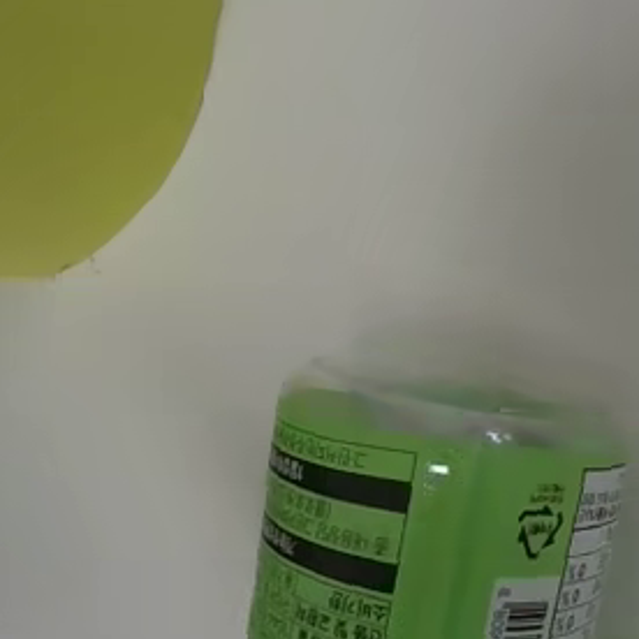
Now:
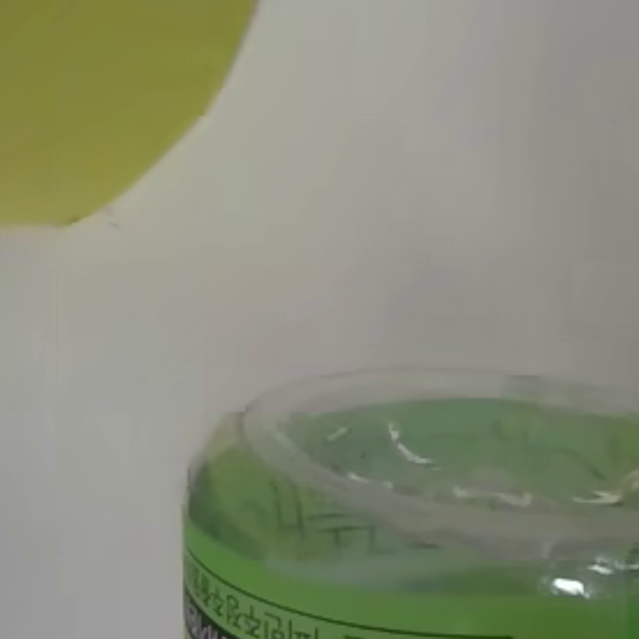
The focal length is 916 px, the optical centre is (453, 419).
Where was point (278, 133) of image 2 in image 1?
[227, 186]
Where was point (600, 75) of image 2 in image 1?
[475, 123]
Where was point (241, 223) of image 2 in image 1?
[201, 263]
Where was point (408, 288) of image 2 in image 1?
[334, 310]
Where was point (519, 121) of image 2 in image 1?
[414, 165]
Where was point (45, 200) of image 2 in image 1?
[38, 252]
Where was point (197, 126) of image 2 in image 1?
[163, 183]
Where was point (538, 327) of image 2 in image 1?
[438, 337]
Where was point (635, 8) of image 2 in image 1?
[499, 67]
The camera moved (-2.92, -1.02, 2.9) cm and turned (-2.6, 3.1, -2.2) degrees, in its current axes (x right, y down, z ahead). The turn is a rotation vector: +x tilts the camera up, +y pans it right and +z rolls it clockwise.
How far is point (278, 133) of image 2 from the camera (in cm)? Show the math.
In image 1: (227, 186)
Lens distortion: small
With the camera's turn undone = (227, 186) rotated by (2.6, -3.1, 2.2) degrees = (181, 128)
Shift in x = 181 - 278 = -97 px
Pixels from centre = 181 - 453 = -272 px
Depth = (focal length * move right - pixels from centre * move ahead) / shift = (916 * (-2.92) - (-272) * 2.9) / (-97) = (-2674.72 - (-788.8)) / (-97) = -1885.92 / (-97) = 19.4 cm
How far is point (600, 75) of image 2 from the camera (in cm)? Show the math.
In image 1: (475, 123)
Lens distortion: small
With the camera's turn undone = (475, 123) rotated by (2.6, -3.1, 2.2) degrees = (438, 77)
Shift in x = 438 - 600 = -162 px
Pixels from centre = 438 - 453 = -15 px
Depth = (focal length * move right - pixels from centre * move ahead) / shift = (916 * (-2.92) - (-15) * 2.9) / (-162) = (-2674.72 - (-43.5)) / (-162) = -2631.22 / (-162) = 16.2 cm
